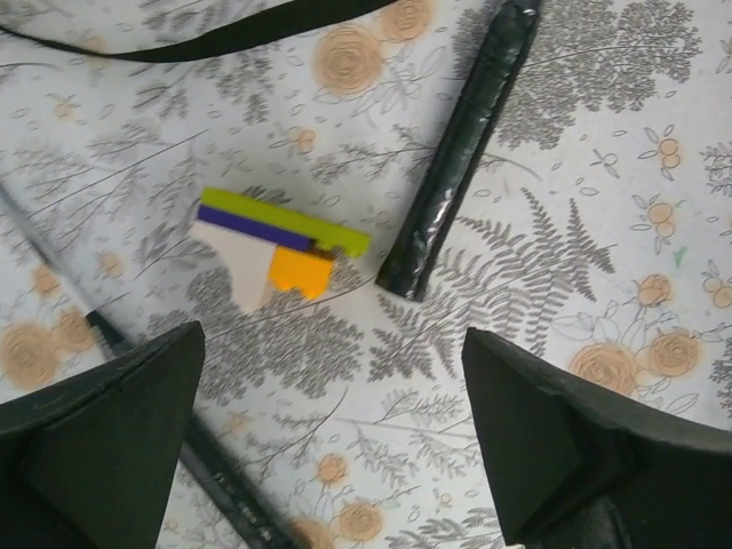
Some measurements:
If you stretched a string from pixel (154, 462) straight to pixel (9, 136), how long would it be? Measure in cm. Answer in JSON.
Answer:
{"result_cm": 28.9}
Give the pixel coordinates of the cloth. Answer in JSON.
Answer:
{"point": [332, 334]}
